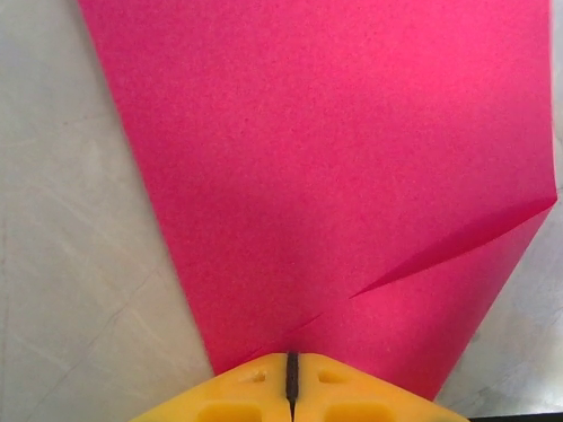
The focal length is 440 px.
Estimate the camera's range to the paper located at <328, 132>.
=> 8.3 cm
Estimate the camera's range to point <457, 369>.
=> 12.6 cm
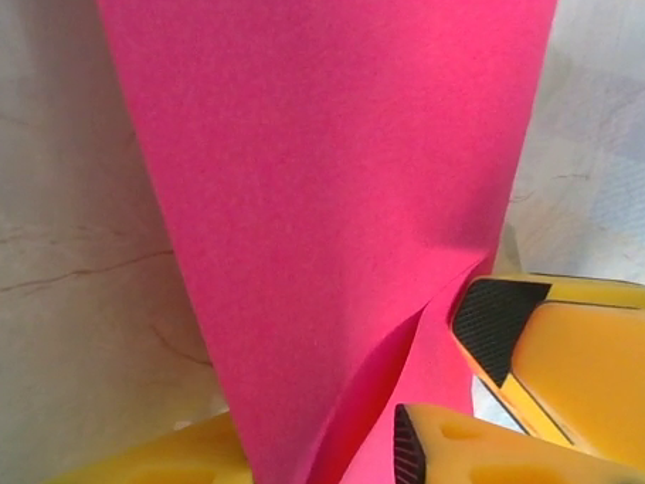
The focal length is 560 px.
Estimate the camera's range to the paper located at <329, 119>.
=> 7.8 cm
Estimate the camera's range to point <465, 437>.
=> 7.6 cm
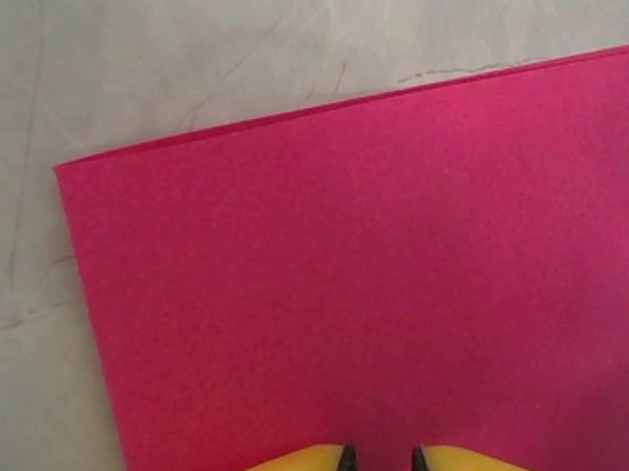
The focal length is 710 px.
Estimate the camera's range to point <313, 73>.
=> 8.1 cm
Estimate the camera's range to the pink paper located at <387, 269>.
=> 8.9 cm
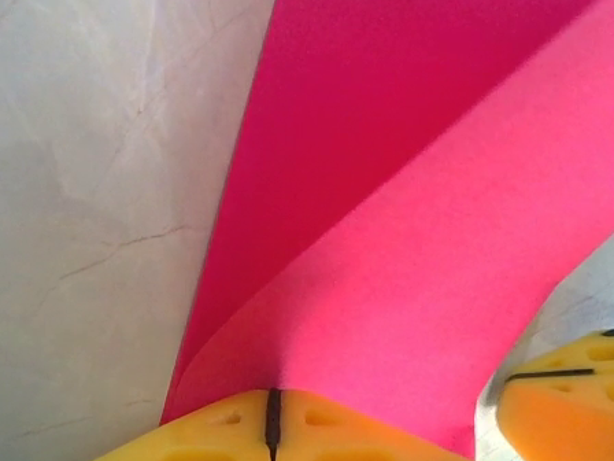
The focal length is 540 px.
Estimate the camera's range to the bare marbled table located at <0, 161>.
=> 4.9 cm
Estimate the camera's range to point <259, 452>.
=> 6.9 cm
